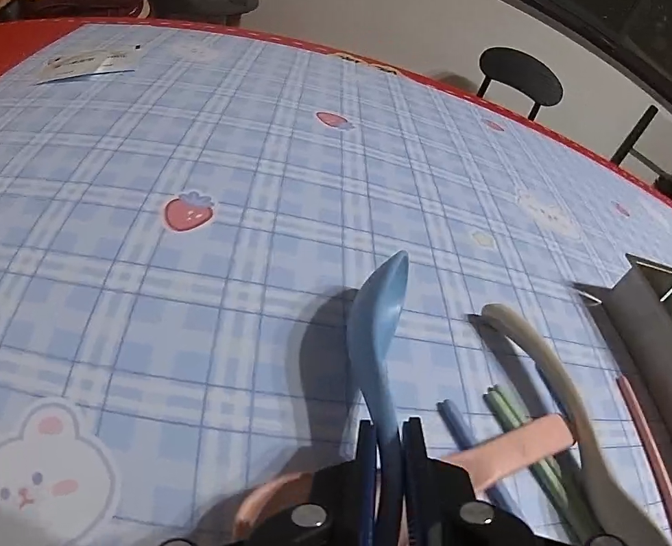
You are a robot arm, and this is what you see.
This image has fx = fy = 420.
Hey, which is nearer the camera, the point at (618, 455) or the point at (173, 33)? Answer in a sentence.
The point at (618, 455) is closer to the camera.

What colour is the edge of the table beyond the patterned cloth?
The edge of the table is red.

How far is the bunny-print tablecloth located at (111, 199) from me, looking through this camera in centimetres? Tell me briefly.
Roughly 18.8 cm.

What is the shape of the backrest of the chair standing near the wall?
Rounded, roughly oval

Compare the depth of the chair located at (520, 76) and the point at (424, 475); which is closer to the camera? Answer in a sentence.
That's the point at (424, 475).

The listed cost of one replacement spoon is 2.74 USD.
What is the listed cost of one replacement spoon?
The listed cost of one replacement spoon is 2.74 USD.

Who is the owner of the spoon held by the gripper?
The photo does not show who owns the spoon.

